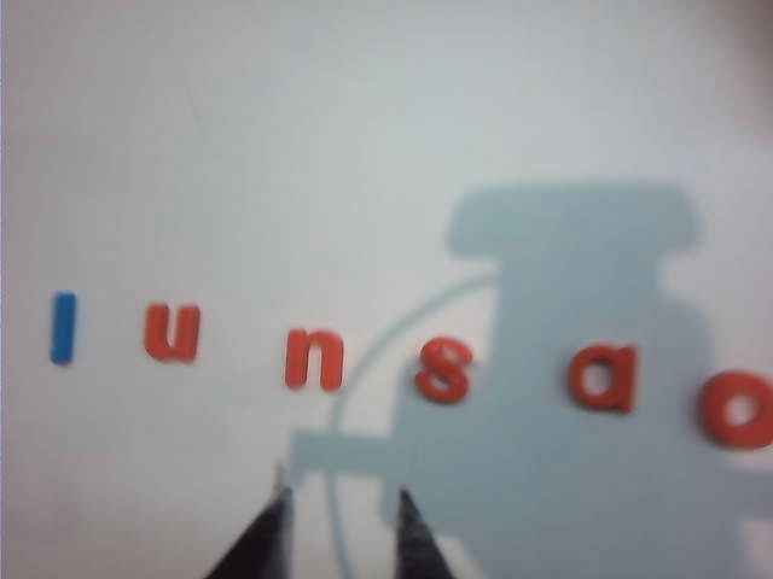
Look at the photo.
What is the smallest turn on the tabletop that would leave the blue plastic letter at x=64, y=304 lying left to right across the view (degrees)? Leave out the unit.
89
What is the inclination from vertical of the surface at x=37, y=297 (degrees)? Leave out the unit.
90
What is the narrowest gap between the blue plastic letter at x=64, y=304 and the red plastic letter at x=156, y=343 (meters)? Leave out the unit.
0.04
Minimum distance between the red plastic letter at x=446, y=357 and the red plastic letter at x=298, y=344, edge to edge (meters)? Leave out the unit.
0.03
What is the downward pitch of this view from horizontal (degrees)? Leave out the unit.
73
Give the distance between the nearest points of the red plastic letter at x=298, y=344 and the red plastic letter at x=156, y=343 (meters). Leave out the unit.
0.04
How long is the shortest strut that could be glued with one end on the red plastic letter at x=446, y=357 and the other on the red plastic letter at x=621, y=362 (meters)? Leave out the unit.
0.03
